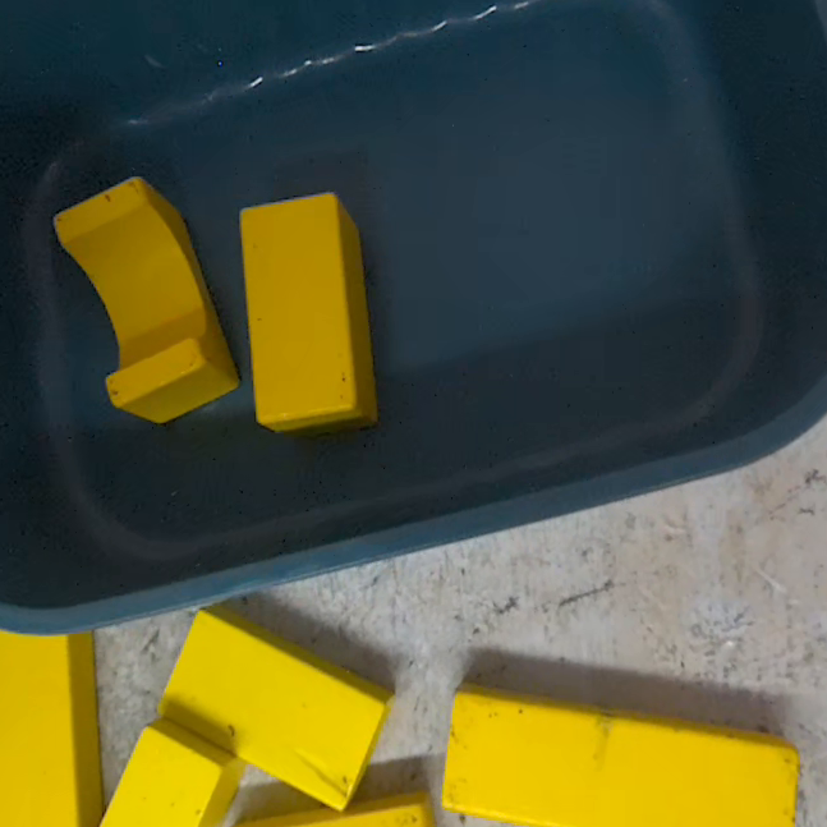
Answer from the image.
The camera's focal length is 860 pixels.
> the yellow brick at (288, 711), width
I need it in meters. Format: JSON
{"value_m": 0.032}
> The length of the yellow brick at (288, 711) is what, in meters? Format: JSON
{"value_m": 0.060}
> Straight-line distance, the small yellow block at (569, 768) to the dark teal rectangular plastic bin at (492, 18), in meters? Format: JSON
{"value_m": 0.208}
